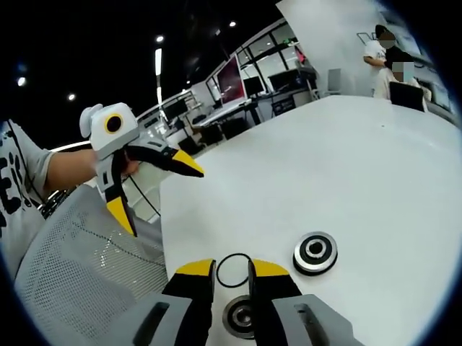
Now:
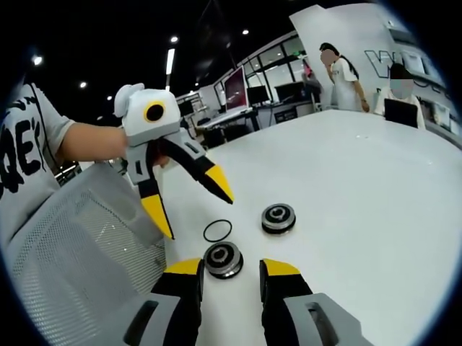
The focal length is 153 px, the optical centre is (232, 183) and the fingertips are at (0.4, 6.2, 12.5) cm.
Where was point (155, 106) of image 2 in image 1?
[113, 118]
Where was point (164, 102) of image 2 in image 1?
[120, 113]
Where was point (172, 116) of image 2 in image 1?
[130, 124]
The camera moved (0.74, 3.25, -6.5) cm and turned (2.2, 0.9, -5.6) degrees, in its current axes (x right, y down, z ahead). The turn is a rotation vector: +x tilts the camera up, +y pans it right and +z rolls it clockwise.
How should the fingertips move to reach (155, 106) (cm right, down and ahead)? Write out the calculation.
Match in image 1: (113, 118)
Lens distortion: too large to triangulate
Depth: about 14.8 cm
Right of the camera: about -9.1 cm
Down from the camera: about -9.2 cm
Offset = (right, down, depth) - fingertips = (-9.1, -9.2, 14.8) - (0.4, 6.2, 12.5) = (-9.5, -15.4, 2.3) cm
Between the fingers? no
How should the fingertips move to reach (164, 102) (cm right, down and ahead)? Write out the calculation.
Match in image 1: (120, 113)
Lens distortion: too large to triangulate
Depth: about 15.2 cm
Right of the camera: about -8.2 cm
Down from the camera: about -9.8 cm
Offset = (right, down, depth) - fingertips = (-8.2, -9.8, 15.2) - (0.4, 6.2, 12.5) = (-8.6, -16.0, 2.7) cm
Between the fingers? no
